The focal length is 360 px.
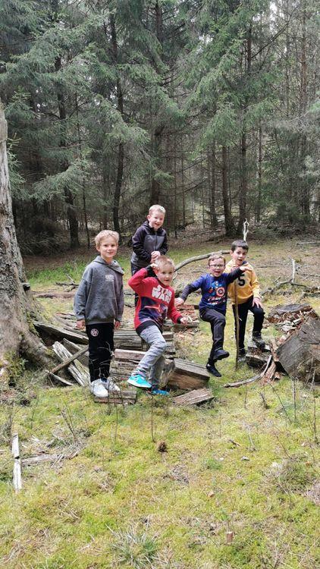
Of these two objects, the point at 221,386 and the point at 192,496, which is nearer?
the point at 192,496

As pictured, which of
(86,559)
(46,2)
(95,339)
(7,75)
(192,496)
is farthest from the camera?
(46,2)

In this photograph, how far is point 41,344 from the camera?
482cm

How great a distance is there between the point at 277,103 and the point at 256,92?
150 cm

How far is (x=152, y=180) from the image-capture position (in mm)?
17266

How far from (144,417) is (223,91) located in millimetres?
15355

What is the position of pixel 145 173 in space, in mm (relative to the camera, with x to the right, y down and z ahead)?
(-671, -5043, 16219)

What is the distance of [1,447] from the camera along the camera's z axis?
10.5ft

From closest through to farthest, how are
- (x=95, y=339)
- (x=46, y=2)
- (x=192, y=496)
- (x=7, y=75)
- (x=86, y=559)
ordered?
(x=86, y=559), (x=192, y=496), (x=95, y=339), (x=7, y=75), (x=46, y=2)

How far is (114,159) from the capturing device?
17766mm

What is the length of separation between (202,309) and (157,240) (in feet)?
4.06

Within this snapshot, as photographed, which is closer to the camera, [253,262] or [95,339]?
[95,339]

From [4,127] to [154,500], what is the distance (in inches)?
185

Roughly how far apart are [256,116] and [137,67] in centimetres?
538

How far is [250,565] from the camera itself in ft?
7.12

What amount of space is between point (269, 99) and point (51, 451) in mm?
16037

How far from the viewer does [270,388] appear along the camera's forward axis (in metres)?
4.41

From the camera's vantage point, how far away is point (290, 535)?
235cm

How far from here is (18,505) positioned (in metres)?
2.57

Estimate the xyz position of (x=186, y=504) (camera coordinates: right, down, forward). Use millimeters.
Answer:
(192, 1607, 2615)

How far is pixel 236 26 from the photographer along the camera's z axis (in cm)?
1462

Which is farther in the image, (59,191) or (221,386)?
(59,191)

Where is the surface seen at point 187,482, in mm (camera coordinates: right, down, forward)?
(221, 1579, 2855)
